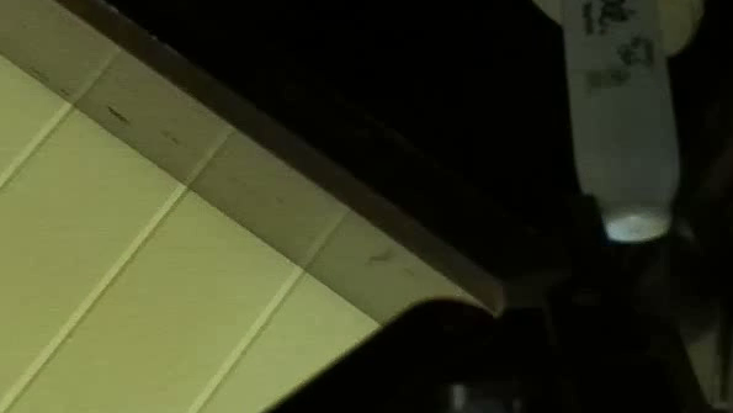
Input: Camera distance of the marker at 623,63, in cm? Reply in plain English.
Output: The depth of the marker at 623,63 is 16.6cm.
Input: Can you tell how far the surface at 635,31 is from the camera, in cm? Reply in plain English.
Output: Looking through the camera, the surface at 635,31 is about 16.8cm away.
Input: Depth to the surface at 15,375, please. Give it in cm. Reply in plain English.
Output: The surface at 15,375 has a depth from the camera of 47.0cm.
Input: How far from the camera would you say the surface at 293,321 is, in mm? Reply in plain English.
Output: The surface at 293,321 is at a depth of 476mm.
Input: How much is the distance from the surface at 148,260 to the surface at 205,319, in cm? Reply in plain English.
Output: Measured in 3D, the distance from the surface at 148,260 to the surface at 205,319 is 4.3cm.
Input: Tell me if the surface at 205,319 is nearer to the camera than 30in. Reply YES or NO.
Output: YES
